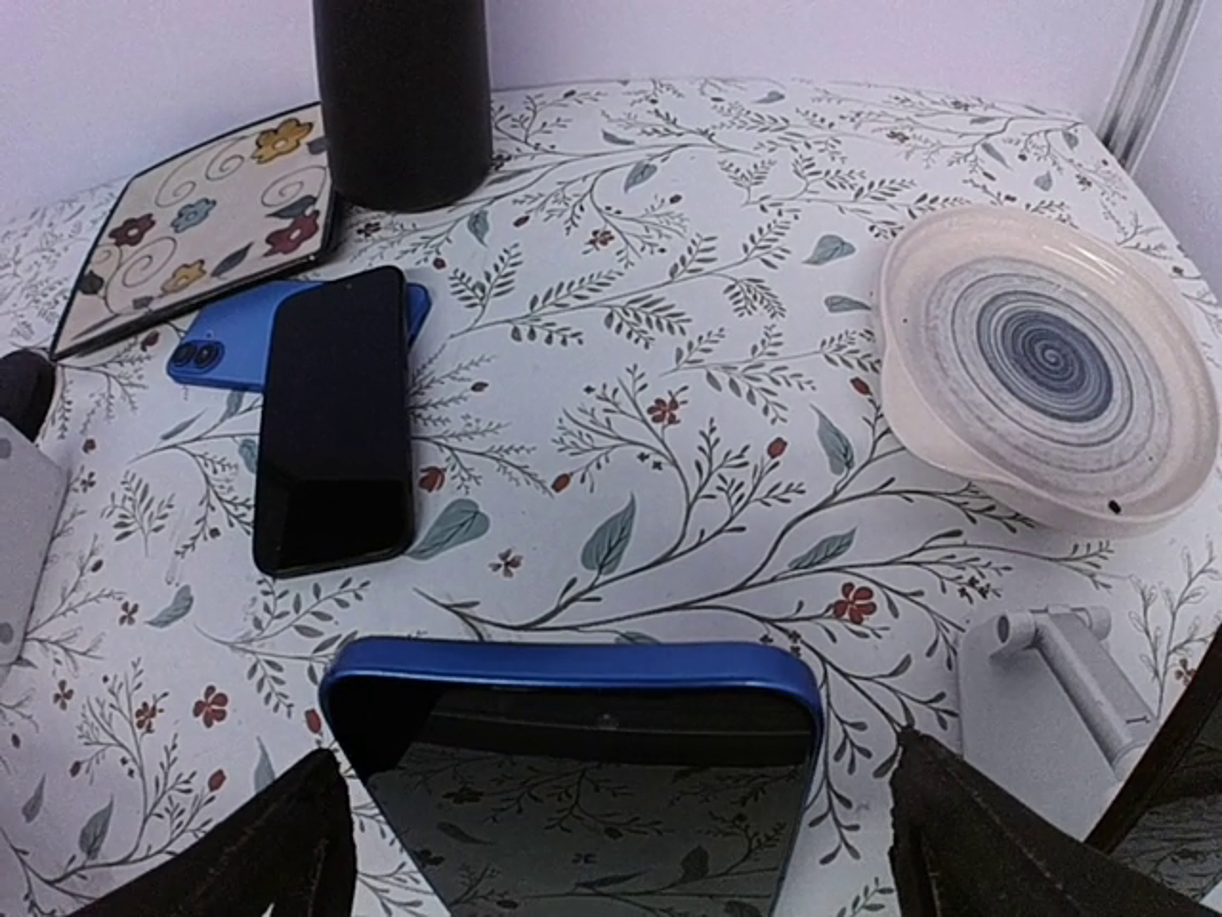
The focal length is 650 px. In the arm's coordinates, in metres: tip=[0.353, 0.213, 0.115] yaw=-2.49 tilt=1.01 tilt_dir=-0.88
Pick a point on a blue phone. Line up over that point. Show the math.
Blue phone: at (613, 778)
Going straight down, the gripper lands at: (621, 788)
Gap right in the picture ~ 0.000 m
Gap up in the picture ~ 0.000 m
Picture right, in the arm's axes = (cos(yaw), sin(yaw)) = (cos(-2.49), sin(-2.49)) = (-0.795, -0.606)
Picture up, in the arm's axes = (-sin(yaw), cos(yaw)) = (0.606, -0.795)
Move = gap right * picture right + gap up * picture up = 0.000 * (-0.795, -0.606) + 0.000 * (0.606, -0.795) = (0.000, 0.000) m
Goal = tip + move = (0.353, 0.213) + (0.000, 0.000) = (0.353, 0.213) m
Distance to move = sqrt(0.000**2 + 0.000**2) = 0.000 m
Lined up before the move (within 0.02 m)? 0.000 < 0.02, so yes
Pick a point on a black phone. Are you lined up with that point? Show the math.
Black phone: at (333, 486)
Going straight down, the gripper lands at: (621, 788)
Gap right in the picture ~ -0.119 m
Gap up in the picture ~ 0.116 m
Picture right, in the arm's axes = (cos(yaw), sin(yaw)) = (cos(-2.49), sin(-2.49)) = (-0.795, -0.606)
Picture up, in the arm's axes = (-sin(yaw), cos(yaw)) = (0.606, -0.795)
Move = gap right * picture right + gap up * picture up = -0.119 * (-0.795, -0.606) + 0.116 * (0.606, -0.795) = (0.165, -0.020) m
Goal = tip + move = (0.353, 0.213) + (0.165, -0.020) = (0.518, 0.193) m
Distance to move = sqrt(0.165**2 + (-0.020)**2) = 0.166 m
Lined up (within 0.02 m)? 0.166 >= 0.02, so no
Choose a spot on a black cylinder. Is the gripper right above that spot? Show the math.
Black cylinder: at (401, 62)
Going straight down, the gripper lands at: (621, 788)
Gap right in the picture ~ -0.099 m
Gap up in the picture ~ 0.297 m
Picture right, in the arm's axes = (cos(yaw), sin(yaw)) = (cos(-2.49), sin(-2.49)) = (-0.795, -0.606)
Picture up, in the arm's axes = (-sin(yaw), cos(yaw)) = (0.606, -0.795)
Move = gap right * picture right + gap up * picture up = -0.099 * (-0.795, -0.606) + 0.297 * (0.606, -0.795) = (0.259, -0.176) m
Goal = tip + move = (0.353, 0.213) + (0.259, -0.176) = (0.612, 0.037) m
Distance to move = sqrt(0.259**2 + (-0.176)**2) = 0.313 m
Lined up (within 0.02 m)? 0.313 >= 0.02, so no
